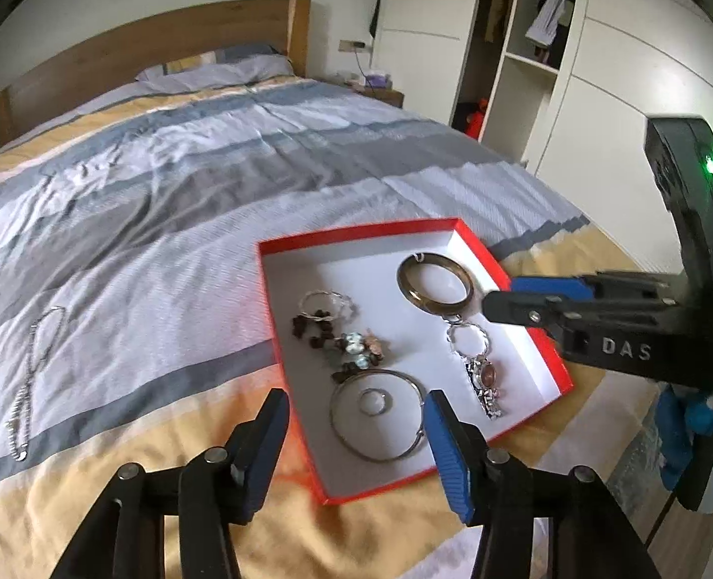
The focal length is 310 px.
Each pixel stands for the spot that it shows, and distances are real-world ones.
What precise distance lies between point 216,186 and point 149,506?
412 mm

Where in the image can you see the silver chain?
(32, 366)

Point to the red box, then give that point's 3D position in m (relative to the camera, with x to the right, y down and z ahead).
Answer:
(460, 231), at (0.109, -0.062, 0.309)

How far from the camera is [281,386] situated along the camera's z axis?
20.5 cm

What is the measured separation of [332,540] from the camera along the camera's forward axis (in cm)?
13.6

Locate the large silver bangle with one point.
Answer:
(345, 436)

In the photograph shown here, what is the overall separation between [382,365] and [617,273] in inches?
7.16

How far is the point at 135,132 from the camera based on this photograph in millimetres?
632

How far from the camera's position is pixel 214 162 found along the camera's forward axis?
44.3 cm

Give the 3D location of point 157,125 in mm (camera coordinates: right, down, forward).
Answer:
(-574, -496, 669)

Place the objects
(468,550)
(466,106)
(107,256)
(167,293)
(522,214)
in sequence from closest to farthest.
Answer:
1. (468,550)
2. (167,293)
3. (107,256)
4. (522,214)
5. (466,106)

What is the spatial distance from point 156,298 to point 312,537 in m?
0.24

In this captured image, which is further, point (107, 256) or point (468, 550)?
point (107, 256)

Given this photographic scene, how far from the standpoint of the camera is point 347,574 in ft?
0.40

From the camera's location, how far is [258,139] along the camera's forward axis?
1.727ft

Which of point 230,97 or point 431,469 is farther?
point 230,97

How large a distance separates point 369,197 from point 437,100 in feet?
4.72

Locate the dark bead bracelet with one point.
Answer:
(312, 329)

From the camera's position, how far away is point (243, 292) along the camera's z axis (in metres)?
0.26

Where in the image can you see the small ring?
[375,401]

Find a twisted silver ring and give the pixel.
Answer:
[470,336]

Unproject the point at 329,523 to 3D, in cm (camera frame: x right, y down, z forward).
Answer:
(-1.6, 13.8, 14.3)

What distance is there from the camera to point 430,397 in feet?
0.35
